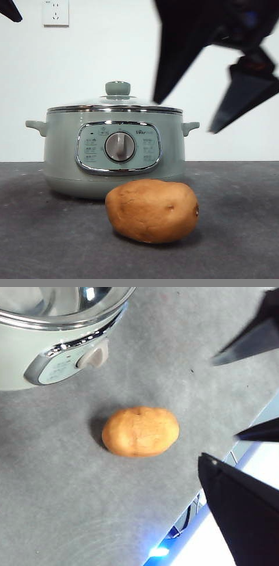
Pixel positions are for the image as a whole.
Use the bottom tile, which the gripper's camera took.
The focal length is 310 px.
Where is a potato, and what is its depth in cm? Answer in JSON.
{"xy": [141, 432], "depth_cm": 34.8}
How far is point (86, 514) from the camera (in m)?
0.330
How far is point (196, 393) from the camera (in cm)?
47.4
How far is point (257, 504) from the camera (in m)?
0.094
